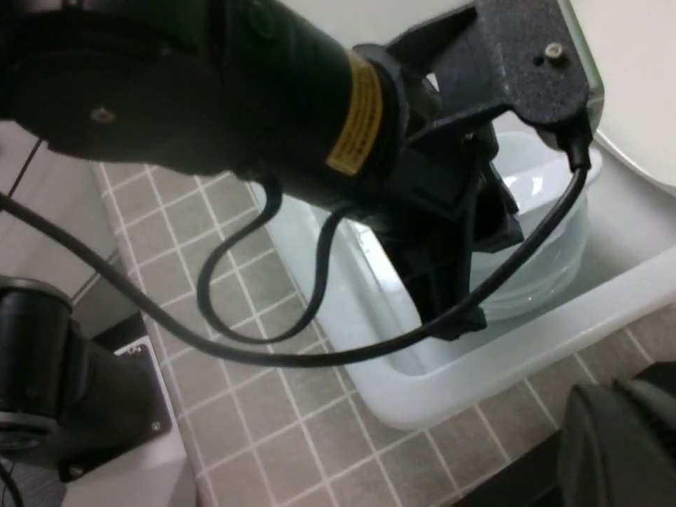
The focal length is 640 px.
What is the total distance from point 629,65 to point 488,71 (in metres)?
0.304

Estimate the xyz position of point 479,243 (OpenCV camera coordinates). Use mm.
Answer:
(71, -5, 316)

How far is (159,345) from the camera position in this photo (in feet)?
1.735

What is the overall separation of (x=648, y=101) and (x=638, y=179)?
58 mm

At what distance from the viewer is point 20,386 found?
39.8 centimetres

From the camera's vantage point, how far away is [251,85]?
8.20 inches

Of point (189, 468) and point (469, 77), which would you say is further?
point (189, 468)

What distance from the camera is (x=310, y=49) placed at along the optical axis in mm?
225

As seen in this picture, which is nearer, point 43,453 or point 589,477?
point 589,477

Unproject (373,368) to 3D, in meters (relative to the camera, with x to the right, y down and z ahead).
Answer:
(0.018, 0.059, 0.322)

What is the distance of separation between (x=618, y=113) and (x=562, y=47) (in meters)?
0.272

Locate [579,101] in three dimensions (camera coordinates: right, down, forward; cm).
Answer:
(8.8, -5.5, 22.9)

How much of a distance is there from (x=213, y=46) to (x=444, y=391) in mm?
191

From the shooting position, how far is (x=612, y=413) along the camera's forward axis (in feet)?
0.309

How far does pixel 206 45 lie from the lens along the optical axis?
19.6cm

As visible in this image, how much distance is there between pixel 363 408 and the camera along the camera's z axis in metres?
0.459

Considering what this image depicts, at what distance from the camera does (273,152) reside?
0.745ft

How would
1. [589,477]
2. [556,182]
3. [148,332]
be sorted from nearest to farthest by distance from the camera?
1. [589,477]
2. [556,182]
3. [148,332]

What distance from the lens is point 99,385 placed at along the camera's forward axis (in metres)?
0.452

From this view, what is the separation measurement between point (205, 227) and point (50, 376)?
196 mm

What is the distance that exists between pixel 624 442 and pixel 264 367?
1.386 feet

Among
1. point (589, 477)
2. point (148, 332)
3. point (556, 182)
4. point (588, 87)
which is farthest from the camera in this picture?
point (148, 332)

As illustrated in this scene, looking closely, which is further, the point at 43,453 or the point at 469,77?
the point at 43,453
